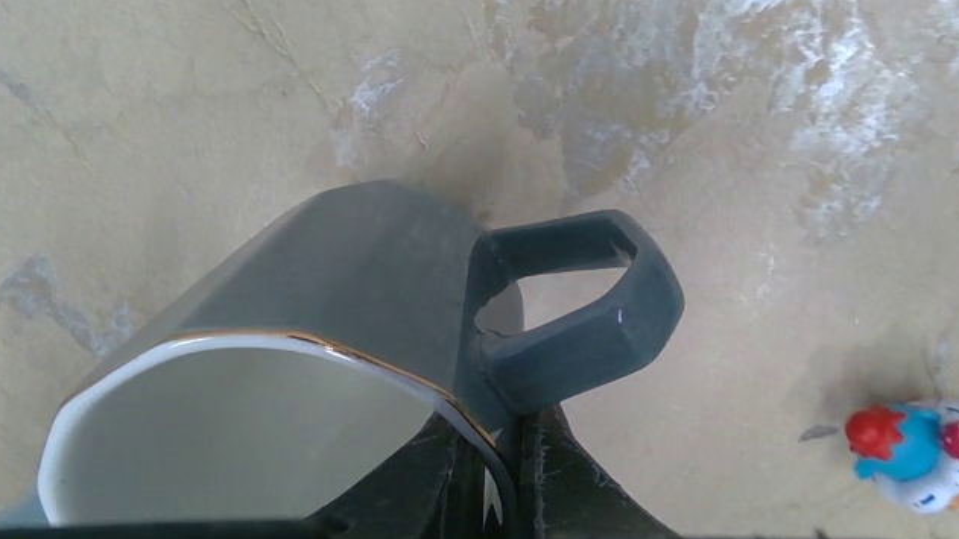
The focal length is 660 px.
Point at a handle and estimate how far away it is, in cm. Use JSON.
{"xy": [590, 346], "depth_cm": 11.0}
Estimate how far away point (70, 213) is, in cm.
24.9
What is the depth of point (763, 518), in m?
0.273
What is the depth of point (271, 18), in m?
0.215
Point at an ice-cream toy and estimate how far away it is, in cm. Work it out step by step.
Position in the image: (930, 460)
Edges: (934, 512), (953, 402)
Size in the image = sqrt((953 - 934)^2 + (512 - 402)^2) = 112 px
Real size: about 3.7 cm
Depth = focal length * real size / size in the image = 660 * 3.7 / 112 = 21.8 cm
